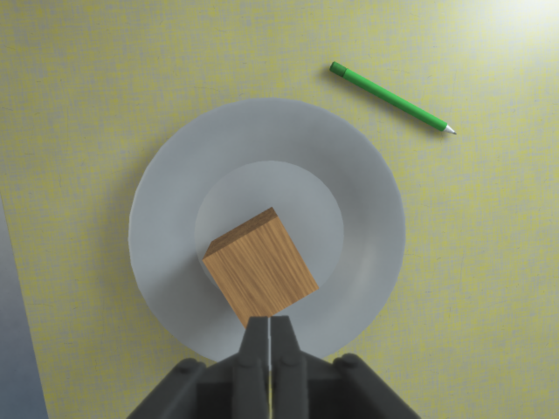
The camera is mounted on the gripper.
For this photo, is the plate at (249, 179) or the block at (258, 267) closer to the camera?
The block.
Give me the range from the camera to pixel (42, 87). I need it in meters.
About 0.270 m.
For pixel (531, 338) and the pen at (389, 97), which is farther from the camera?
Pixel (531, 338).
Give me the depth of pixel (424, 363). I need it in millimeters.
About 329 mm.
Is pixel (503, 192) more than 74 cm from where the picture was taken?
No.
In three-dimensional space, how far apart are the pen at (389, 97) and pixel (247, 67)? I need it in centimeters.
About 12.0 cm.
